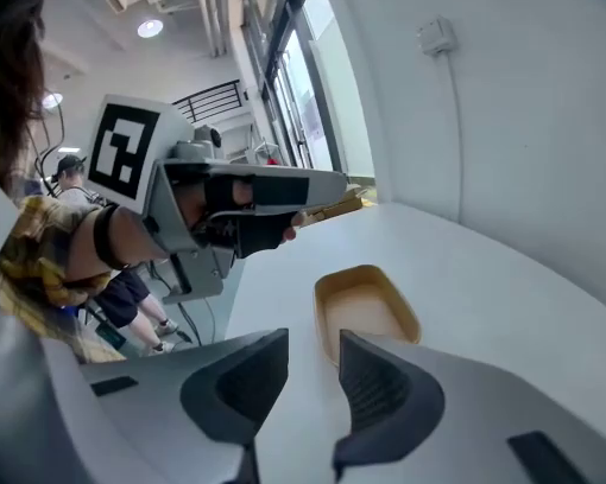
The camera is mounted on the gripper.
Operator: Say which is nearer to the lens: pixel <324, 75> or pixel <291, 273>.
Robot: pixel <291, 273>
Operator: Depth estimate for pixel <162, 316>, please. I need it in cm.
Robot: roughly 145.6 cm
Operator: What's the depth of pixel <340, 121> in this frame in cm?
Robot: roughly 141.9 cm
Operator: Compute the depth of pixel <379, 180> in camera coordinates. I need it in cm.
Robot: roughly 70.6 cm
Operator: How far off is pixel <376, 318> from whoever took this picture in cm?
Robot: roughly 24.4 cm
Operator: So how far away from us is pixel <431, 126> in this picture in cm?
Robot: roughly 39.4 cm
